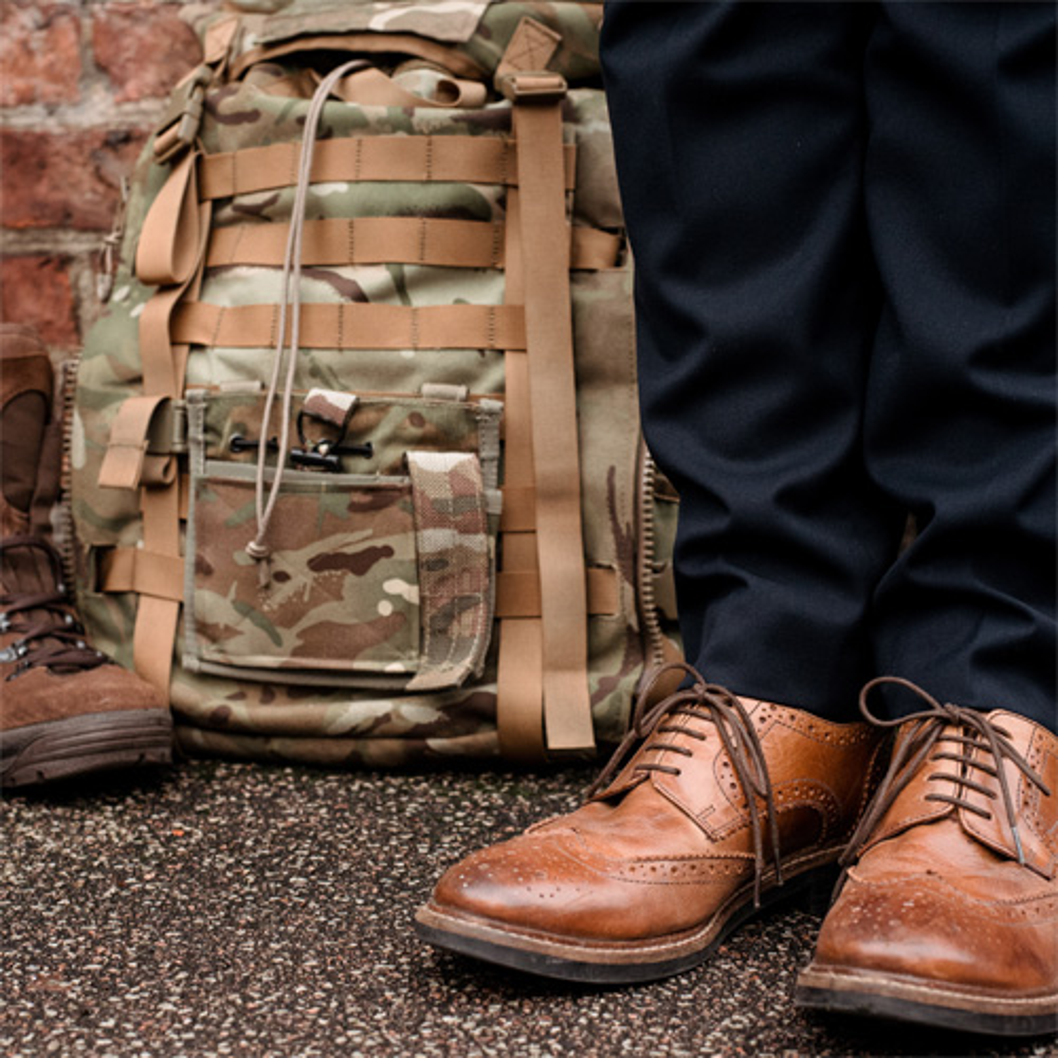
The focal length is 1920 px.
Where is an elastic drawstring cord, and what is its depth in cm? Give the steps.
Location: (293, 309)
Edges: (263, 585), (331, 73)
Span in the image = sqrt((331 - 263)^2 + (585 - 73)^2) = 516 px
True span ≈ 31.7 cm
Distance = focal length * true span / span in the image = 1920 * 31.7 / 516 = 118.0 cm
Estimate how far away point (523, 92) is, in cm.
116.4
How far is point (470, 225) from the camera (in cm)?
118.7
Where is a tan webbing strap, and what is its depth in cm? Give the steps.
Location: (555, 405)
Edges: (536, 75), (574, 748)
Span in the image = sqrt((574 - 536)^2 + (748 - 75)^2) = 674 px
True span ≈ 41.5 cm
Distance = focal length * true span / span in the image = 1920 * 41.5 / 674 = 118.2 cm
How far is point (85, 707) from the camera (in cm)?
115.6
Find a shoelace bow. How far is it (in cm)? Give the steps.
Location: (728, 737)
Edges: (644, 688), (781, 883)
Span in the image = sqrt((781 - 644)^2 + (883 - 688)^2) = 238 px
True span ≈ 12.1 cm
Distance = focal length * true span / span in the image = 1920 * 12.1 / 238 = 97.6 cm
